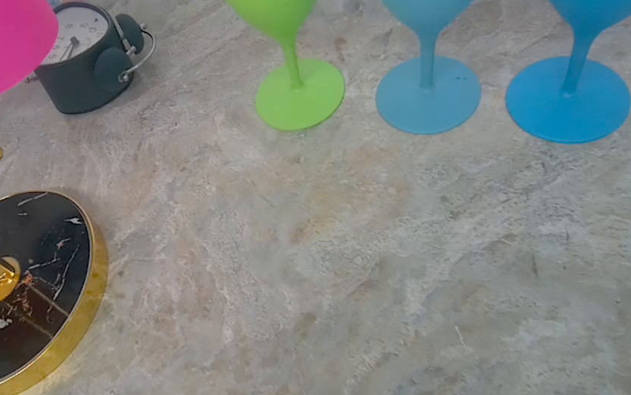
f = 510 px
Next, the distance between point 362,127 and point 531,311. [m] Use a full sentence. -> The Euclidean distance from point 362,127 to point 531,311 measures 0.169 metres.
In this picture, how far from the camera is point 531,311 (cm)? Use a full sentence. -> Measured from the camera, point 531,311 is 30.2 centimetres away.
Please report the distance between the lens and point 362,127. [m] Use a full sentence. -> The estimated depth of point 362,127 from the camera is 0.396 metres.
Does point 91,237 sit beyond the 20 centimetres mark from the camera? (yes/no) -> Yes.
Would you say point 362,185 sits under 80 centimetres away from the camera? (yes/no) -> Yes.
